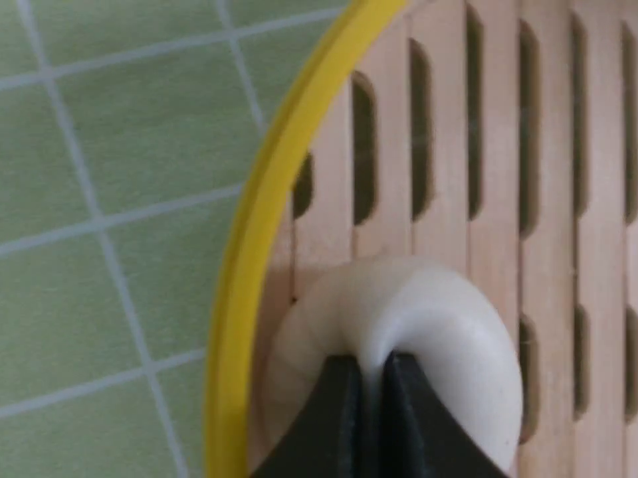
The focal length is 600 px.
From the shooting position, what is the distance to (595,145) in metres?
0.146

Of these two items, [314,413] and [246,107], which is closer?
[314,413]

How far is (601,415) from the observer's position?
145 mm

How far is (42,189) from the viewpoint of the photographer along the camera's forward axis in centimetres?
14.9

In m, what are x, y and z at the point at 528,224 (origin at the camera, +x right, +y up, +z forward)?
(0.051, 0.003, 0.144)

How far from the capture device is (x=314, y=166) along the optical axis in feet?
0.424

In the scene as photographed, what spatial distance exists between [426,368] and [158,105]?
3.65 inches

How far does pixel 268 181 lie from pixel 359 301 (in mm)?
29

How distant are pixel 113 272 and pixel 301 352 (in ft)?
0.197

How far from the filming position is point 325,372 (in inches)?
4.19

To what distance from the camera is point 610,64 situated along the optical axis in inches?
5.75

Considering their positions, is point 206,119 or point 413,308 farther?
point 206,119

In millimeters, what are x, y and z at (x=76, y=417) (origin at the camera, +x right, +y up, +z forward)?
(-59, -44, 150)

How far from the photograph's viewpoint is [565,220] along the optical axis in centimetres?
14.4

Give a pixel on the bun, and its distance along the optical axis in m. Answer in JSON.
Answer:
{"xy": [446, 332], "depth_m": 0.114}

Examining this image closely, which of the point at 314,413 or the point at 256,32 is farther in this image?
the point at 256,32

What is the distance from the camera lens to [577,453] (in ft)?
0.462

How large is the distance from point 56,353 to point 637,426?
144 millimetres
